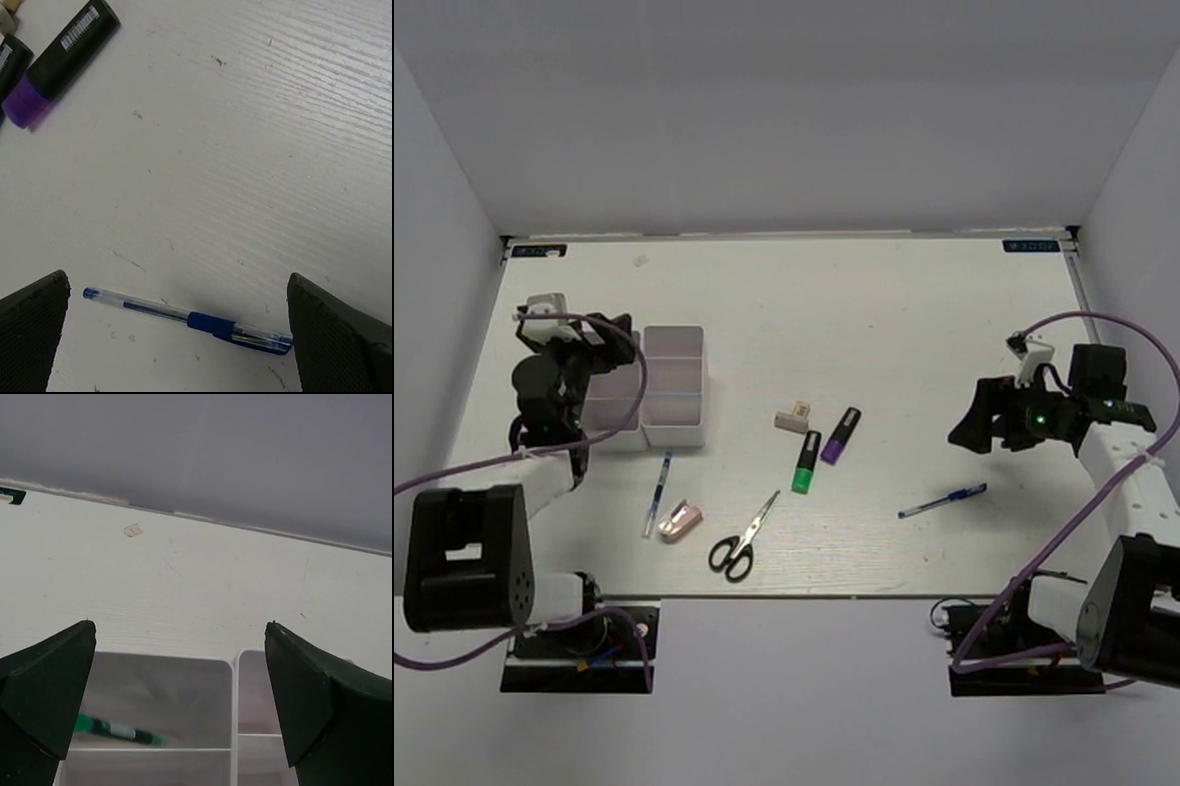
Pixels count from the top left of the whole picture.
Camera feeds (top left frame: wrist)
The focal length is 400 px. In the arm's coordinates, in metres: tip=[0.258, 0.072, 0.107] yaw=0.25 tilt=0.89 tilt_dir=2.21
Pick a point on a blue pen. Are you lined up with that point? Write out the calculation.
Blue pen: pixel (194, 322)
Going straight down, the gripper lands at: (254, 253)
Offset right in the image ≈ -0.036 m
Offset up in the image ≈ -0.045 m
Image right, in the arm's axes = (cos(yaw), sin(yaw)) = (cos(0.25), sin(0.25)) = (0.969, 0.247)
Image up, in the arm's axes = (-sin(yaw), cos(yaw)) = (-0.247, 0.969)
Move = offset right * image right + offset up * image up = -0.036 * (0.969, 0.247) + (-0.045) * (-0.247, 0.969) = (-0.024, -0.052) m
Target = tip + move = (0.258, 0.072) + (-0.024, -0.052) = (0.234, 0.020) m
Length of the move = sqrt((-0.024)^2 + (-0.052)^2) = 0.057 m
Lined up (within 0.02 m)? 0.057 >= 0.02, so no
